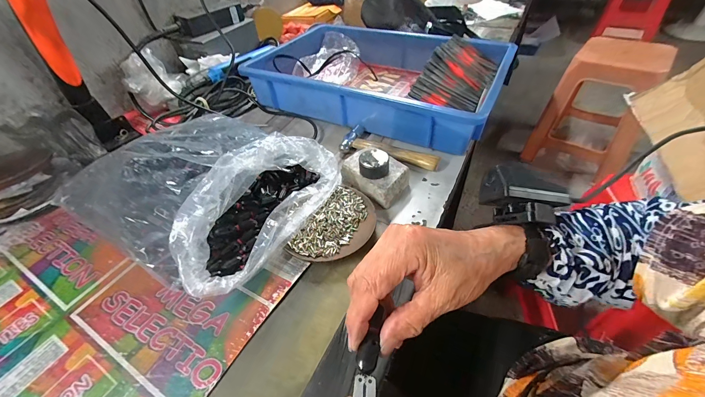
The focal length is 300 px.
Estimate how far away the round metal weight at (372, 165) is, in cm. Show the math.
Edge pixels: (373, 148), (373, 179)
True size ~ 4.0 cm
Apparent size = 179 - 148 = 31 px
Distance from the camera = focal length * true size / apparent size = 300 * 4.0 / 31 = 38.7 cm
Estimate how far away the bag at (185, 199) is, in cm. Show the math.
Edge pixels: (304, 137), (169, 285)
True size ~ 25.4 cm
Apparent size = sqrt((304 - 169)**2 + (285 - 137)**2) = 200 px
Distance from the camera = focal length * true size / apparent size = 300 * 25.4 / 200 = 38.1 cm
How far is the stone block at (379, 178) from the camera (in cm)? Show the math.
Edge pixels: (345, 158), (402, 194)
True size ~ 9.1 cm
Apparent size = sqrt((402 - 345)**2 + (194 - 158)**2) = 67 px
Distance from the camera = focal length * true size / apparent size = 300 * 9.1 / 67 = 40.7 cm
